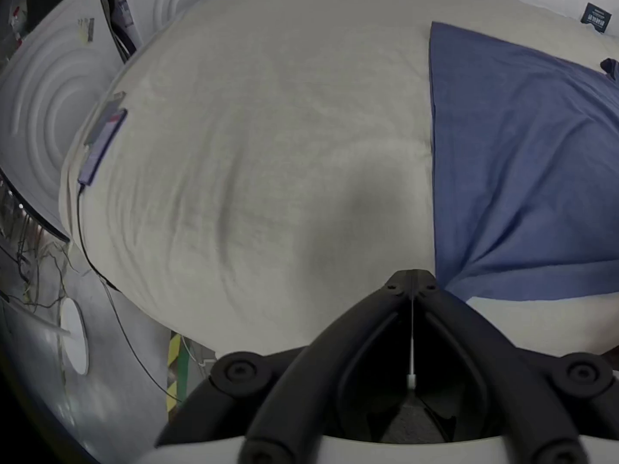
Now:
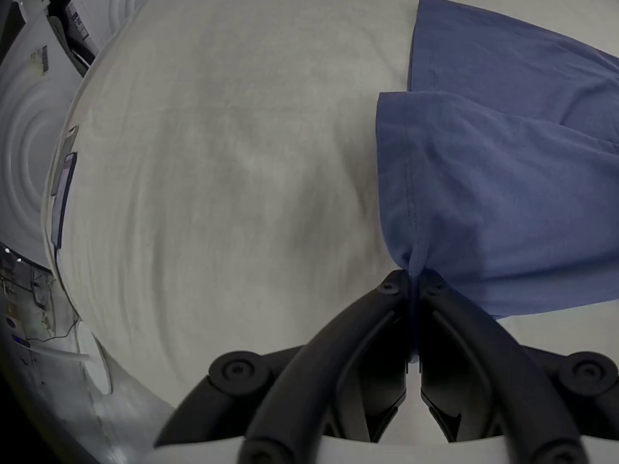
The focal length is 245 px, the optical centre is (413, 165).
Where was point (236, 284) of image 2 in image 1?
[302, 151]
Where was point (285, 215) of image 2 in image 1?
[345, 117]
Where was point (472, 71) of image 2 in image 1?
[459, 65]
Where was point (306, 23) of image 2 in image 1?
[352, 27]
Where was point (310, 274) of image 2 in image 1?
[358, 145]
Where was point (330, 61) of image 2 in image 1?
[372, 50]
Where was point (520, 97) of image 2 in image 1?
[489, 82]
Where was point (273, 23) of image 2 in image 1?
[326, 23]
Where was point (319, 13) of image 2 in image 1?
[360, 23]
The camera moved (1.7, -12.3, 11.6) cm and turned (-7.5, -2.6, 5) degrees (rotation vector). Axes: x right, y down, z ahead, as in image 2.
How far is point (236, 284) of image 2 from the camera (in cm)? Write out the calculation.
Match in image 1: (302, 151)
Lens distortion: too large to triangulate
Depth ≈ 13.2 cm
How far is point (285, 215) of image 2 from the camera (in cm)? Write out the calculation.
Match in image 1: (345, 117)
Lens distortion: too large to triangulate
Depth ≈ 15.9 cm
